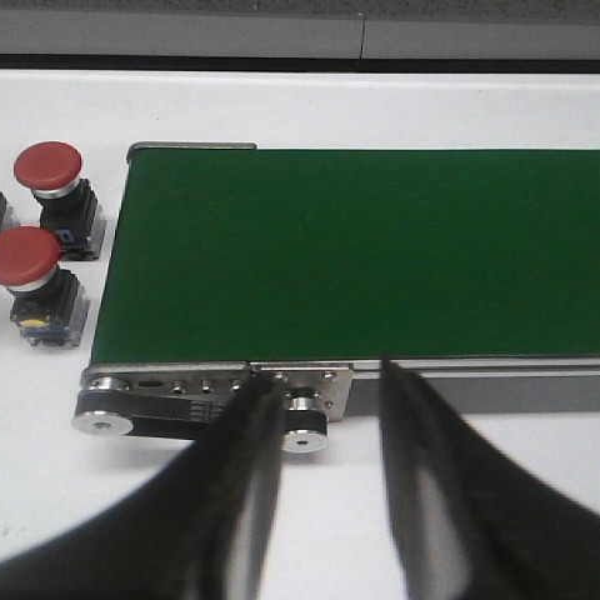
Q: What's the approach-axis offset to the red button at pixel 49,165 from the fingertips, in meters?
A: About 0.274 meters.
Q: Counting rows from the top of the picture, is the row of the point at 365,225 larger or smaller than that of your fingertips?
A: The row number is smaller for the point at 365,225.
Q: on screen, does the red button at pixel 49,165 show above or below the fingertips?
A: In the image, the red button at pixel 49,165 is above the fingertips.
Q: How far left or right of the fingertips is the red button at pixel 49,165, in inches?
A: For the red button at pixel 49,165: 6.4 inches left.
